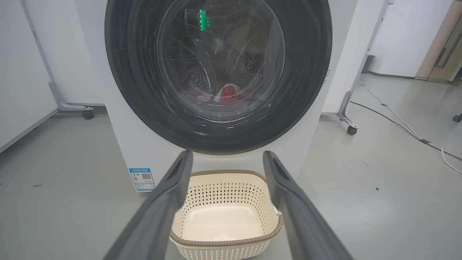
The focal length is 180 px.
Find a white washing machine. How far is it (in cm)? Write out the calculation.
Position in the image: (210, 66)
Endpoints: (102, 91), (327, 91)
Size in pixels = 327 - 102 = 225 px
Real size: about 53.3 cm
Depth = focal length * real size / size in pixels = 180 * 53.3 / 225 = 42.6 cm
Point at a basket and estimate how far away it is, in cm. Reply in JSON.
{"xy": [226, 225], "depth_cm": 51.0}
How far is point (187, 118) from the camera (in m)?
0.428
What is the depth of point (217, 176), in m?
0.517
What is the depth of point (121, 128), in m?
0.440
